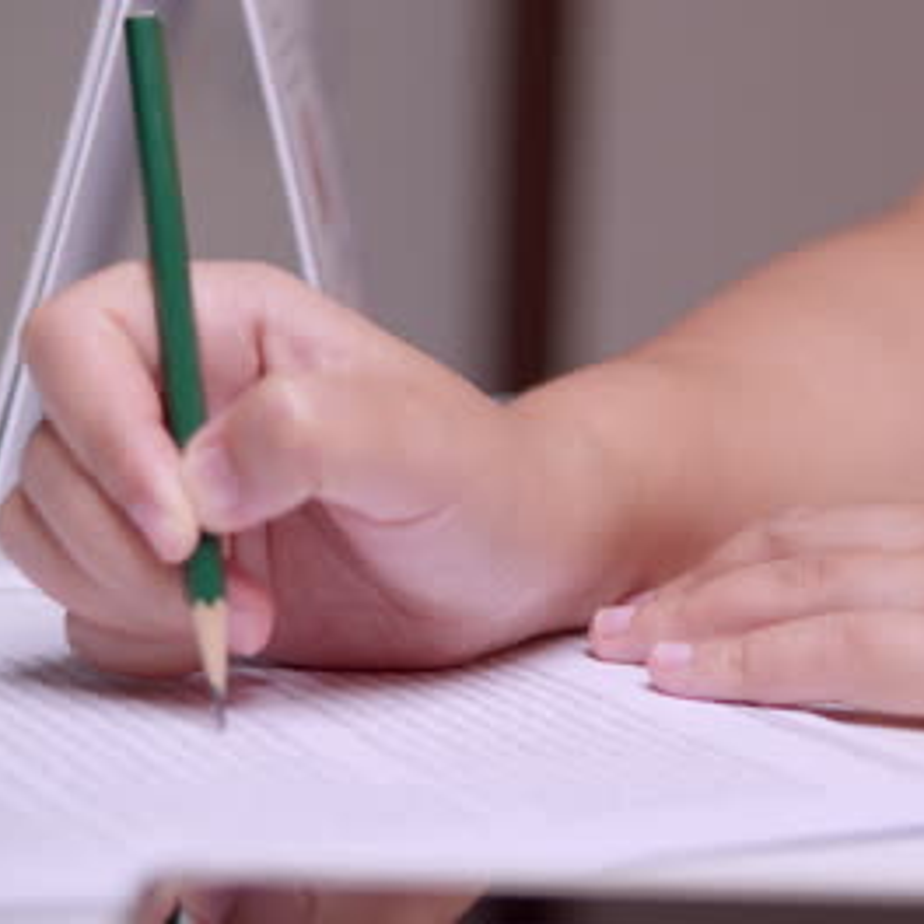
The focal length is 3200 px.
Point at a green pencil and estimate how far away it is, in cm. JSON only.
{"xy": [176, 323], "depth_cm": 65.1}
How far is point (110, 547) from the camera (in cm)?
66.9
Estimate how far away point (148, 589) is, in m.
0.67
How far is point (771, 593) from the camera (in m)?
0.71
